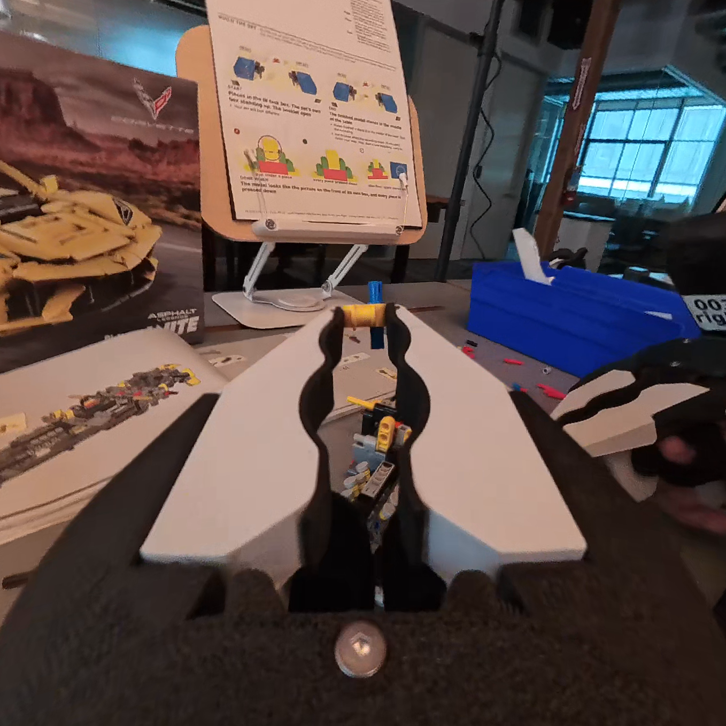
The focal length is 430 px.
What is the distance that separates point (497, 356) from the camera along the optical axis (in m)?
0.57

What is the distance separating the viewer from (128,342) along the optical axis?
1.342ft

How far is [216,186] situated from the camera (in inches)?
18.83

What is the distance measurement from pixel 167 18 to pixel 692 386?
15.121ft

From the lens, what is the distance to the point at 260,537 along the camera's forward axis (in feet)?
0.22

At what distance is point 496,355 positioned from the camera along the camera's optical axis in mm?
576

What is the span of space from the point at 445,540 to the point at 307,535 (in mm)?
22

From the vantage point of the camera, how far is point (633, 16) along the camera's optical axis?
464.9 cm

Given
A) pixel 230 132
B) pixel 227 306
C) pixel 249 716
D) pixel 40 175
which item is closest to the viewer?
pixel 249 716

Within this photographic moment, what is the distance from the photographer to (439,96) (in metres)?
4.67

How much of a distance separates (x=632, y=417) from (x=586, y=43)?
16.677ft

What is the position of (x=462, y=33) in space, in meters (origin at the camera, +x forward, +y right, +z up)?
(4.406, 1.051, 3.483)

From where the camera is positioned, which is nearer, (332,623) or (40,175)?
(332,623)

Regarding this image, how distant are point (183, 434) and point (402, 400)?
0.05 meters

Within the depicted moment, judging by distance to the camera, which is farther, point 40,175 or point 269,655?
point 40,175

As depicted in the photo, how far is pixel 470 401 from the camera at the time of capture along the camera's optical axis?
9.2cm

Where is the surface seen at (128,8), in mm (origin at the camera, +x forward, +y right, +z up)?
(3289, -1822, 2763)

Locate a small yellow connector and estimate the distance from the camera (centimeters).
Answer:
(362, 316), 13.4 centimeters
